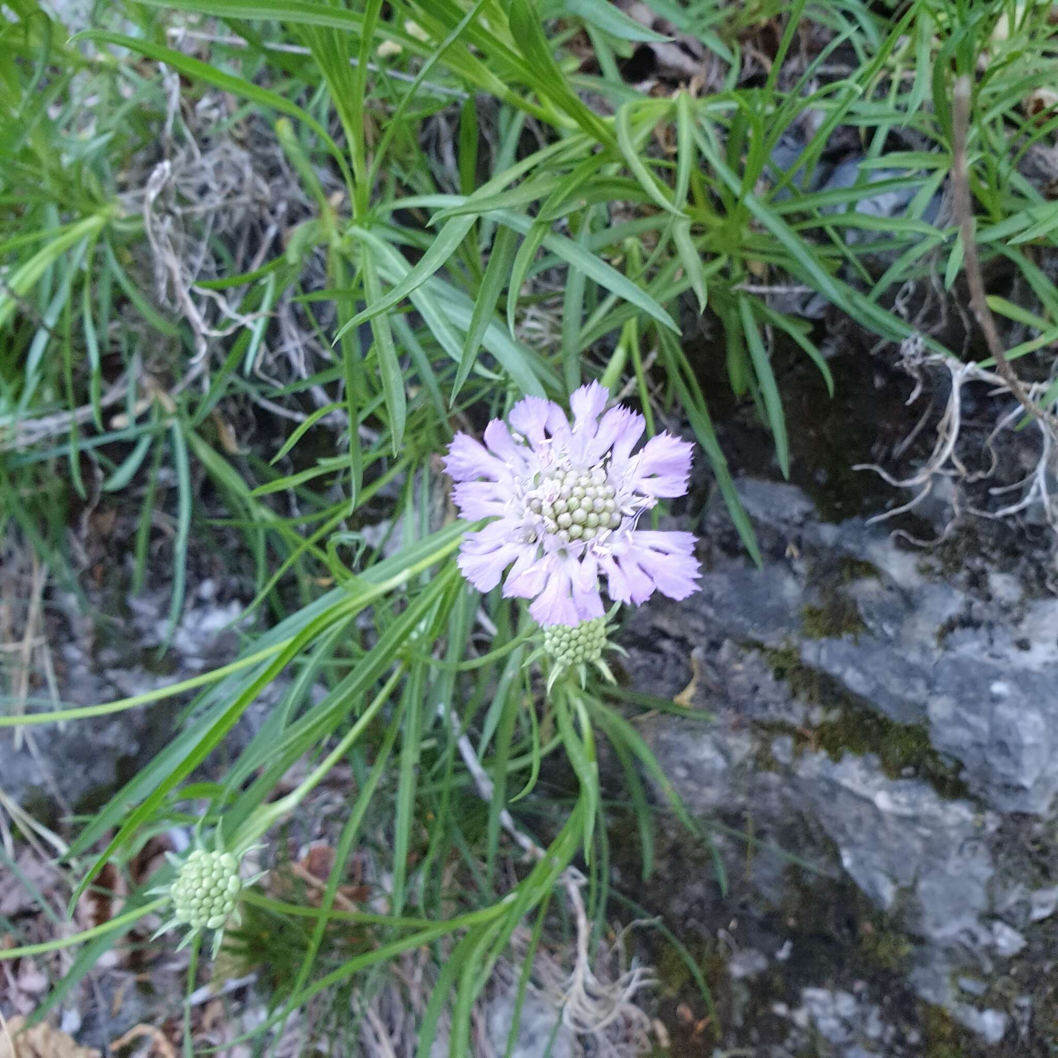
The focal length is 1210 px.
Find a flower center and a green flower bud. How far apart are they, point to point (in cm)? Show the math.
Flower center: pixel (574, 502), depth ≈ 19.2 cm
Green flower bud: pixel (205, 889), depth ≈ 20.4 cm
Difference across the image ≈ 8.9 cm
Depth difference = 20.4 − 19.2 = 1.2 cm
Distance = √(difference across the image² + depth difference²) = √(8.9² + 1.2²) = 9.0 cm
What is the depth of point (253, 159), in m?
0.293
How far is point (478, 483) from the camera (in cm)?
19.3
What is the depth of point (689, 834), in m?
0.274
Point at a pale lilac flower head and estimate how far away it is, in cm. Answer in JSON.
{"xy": [572, 507], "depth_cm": 19.2}
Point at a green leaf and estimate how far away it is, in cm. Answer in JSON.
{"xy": [385, 357], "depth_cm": 19.9}
